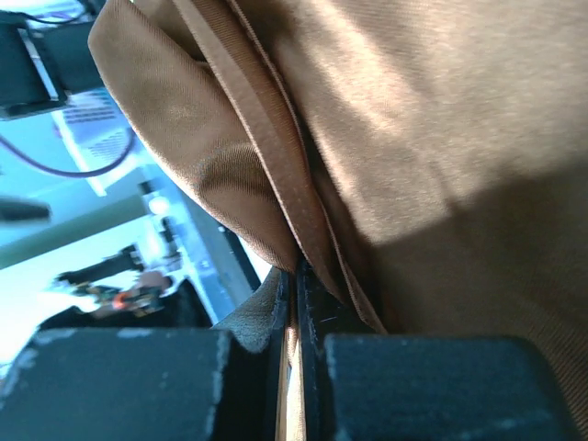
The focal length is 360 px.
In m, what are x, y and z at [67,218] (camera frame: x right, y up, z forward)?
(-1.147, 0.003, 1.837)

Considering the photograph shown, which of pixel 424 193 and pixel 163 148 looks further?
pixel 163 148

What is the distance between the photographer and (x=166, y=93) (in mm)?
127

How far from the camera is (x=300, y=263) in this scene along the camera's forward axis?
0.410 feet

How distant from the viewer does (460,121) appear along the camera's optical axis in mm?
72

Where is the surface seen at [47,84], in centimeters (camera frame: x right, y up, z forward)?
(-23.4, 12.9, 34.6)

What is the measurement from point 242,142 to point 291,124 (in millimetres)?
18

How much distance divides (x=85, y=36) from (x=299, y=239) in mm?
380

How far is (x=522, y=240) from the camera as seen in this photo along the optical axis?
2.82 inches

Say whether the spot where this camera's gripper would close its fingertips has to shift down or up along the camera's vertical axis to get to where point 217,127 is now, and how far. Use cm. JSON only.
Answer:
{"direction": "up", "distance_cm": 4.8}

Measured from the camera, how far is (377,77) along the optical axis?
85 millimetres

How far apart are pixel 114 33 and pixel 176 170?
0.183ft

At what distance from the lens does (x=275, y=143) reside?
110 millimetres

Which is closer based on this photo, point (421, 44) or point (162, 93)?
point (421, 44)

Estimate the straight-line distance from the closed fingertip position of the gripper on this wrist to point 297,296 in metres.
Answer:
0.046

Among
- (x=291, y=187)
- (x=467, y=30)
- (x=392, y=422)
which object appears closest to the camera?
(x=392, y=422)

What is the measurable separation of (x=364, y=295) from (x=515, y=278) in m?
0.050

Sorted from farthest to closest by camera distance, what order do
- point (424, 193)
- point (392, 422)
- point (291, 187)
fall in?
point (291, 187) > point (424, 193) > point (392, 422)

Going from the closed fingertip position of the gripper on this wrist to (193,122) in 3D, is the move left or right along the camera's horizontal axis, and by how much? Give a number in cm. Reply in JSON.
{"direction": "left", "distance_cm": 3.3}

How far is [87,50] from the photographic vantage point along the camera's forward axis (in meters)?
0.364

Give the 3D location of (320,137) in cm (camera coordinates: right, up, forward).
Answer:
(0.8, 2.5, 11.0)

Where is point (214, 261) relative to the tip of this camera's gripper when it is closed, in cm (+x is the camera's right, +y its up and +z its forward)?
(-8.5, -2.9, 24.5)

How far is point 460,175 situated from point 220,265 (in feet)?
1.077

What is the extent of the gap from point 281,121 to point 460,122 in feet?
0.187

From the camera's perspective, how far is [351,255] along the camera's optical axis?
4.74 inches

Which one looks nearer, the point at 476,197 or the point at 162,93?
the point at 476,197

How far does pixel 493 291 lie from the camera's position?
8.2cm
